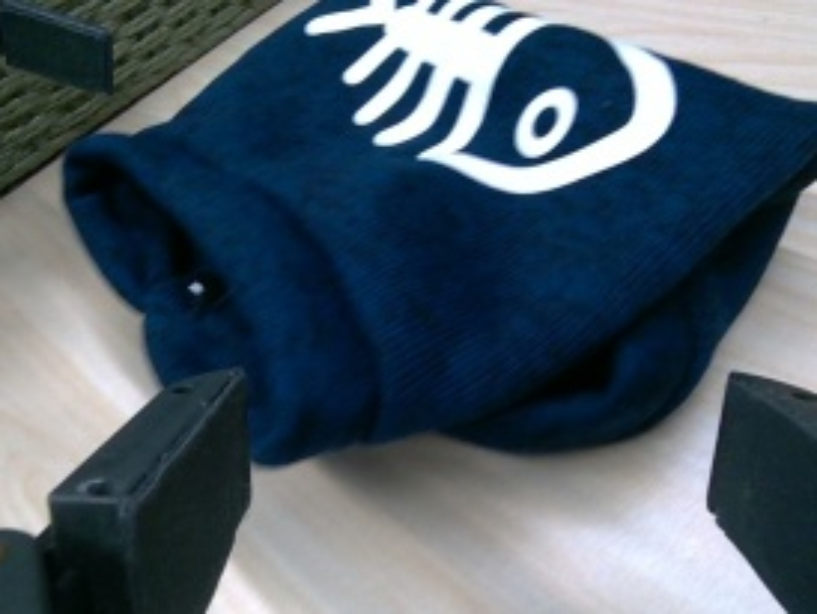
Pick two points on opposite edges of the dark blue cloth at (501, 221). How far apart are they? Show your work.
Actual span ≈ 21.2 cm
Edges: (84, 243), (792, 207)
Span in pixels = √((792 - 84)² + (243 - 207)²) = 709 px
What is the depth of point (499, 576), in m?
0.16
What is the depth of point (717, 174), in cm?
15.3
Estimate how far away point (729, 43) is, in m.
0.26
